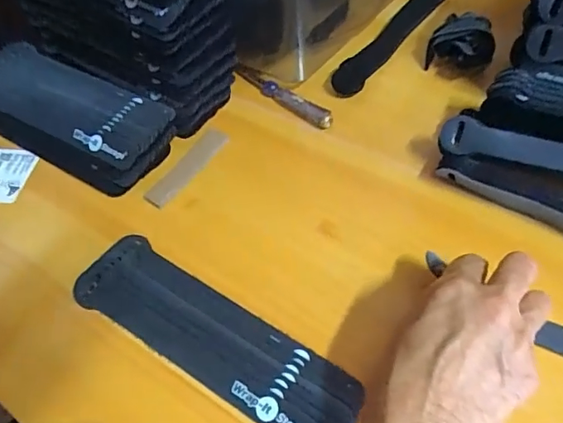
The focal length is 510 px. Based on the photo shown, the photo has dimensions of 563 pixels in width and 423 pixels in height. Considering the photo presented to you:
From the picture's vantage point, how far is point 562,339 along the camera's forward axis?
30.6 cm

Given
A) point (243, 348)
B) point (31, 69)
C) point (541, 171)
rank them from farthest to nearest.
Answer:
point (31, 69), point (541, 171), point (243, 348)

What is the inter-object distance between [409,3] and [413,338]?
41.6 cm

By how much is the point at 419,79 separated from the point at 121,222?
29.6cm

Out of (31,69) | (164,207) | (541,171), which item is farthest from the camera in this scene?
(31,69)

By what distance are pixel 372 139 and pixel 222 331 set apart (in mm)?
202

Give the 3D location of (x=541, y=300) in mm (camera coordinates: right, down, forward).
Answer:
(138, 47, 272)

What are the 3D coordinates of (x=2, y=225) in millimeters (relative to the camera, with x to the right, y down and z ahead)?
(-224, 11, 403)

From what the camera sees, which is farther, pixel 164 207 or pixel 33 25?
pixel 33 25

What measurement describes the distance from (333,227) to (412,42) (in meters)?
0.24

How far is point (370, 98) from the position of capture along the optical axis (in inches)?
17.73

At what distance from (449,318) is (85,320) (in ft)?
0.77

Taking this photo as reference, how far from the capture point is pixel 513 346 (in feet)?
0.79

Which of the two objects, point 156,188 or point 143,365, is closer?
point 143,365

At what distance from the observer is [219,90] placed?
17.61 inches

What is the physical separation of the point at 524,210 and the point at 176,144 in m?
0.28

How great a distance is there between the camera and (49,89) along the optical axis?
1.463 feet

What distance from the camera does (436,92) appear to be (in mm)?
457

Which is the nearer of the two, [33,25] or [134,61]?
[134,61]

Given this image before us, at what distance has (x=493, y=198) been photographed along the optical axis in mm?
367

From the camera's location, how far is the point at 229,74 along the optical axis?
0.44m

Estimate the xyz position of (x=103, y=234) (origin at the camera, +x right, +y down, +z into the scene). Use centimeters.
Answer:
(-13.4, 1.7, 38.1)

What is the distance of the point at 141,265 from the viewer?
35.7 centimetres
